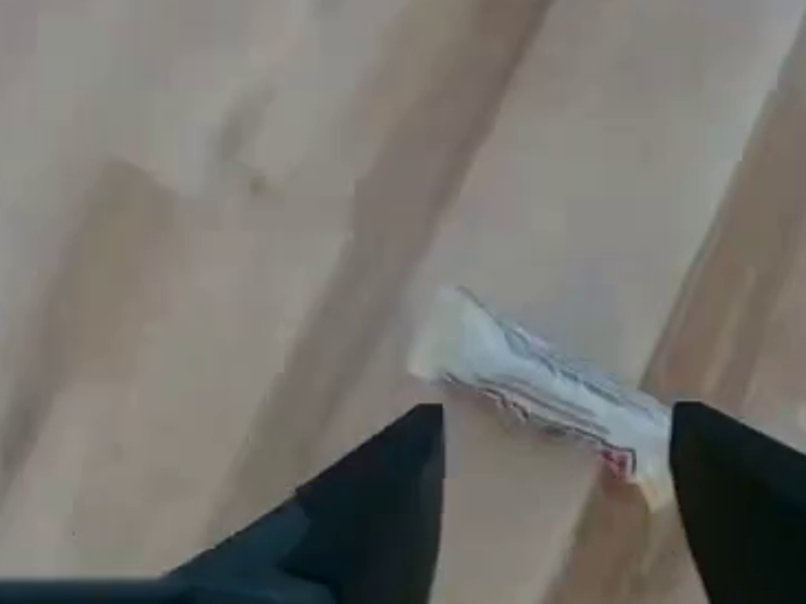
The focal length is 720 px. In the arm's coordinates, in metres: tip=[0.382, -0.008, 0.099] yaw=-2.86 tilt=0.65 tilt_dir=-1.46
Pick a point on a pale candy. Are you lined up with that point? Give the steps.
Pale candy: at (542, 391)
Going straight down, the gripper lands at: (495, 482)
Gap right in the image ≈ 0.014 m
Gap up in the image ≈ 0.025 m
Image right, in the arm's axes = (cos(yaw), sin(yaw)) = (cos(-2.86), sin(-2.86)) = (-0.961, -0.278)
Image up, in the arm's axes = (-sin(yaw), cos(yaw)) = (0.278, -0.961)
Move = gap right × image right + gap up × image up = 0.014 × (-0.961, -0.278) + 0.025 × (0.278, -0.961) = (-0.007, -0.028) m
New position = tip + move = (0.382, -0.008) + (-0.007, -0.028) = (0.375, -0.036) m
Length of the move = √((-0.007)² + (-0.028)²) = 0.029 m
Lined up (within 0.02 m)? 0.029 ≥ 0.02, so no
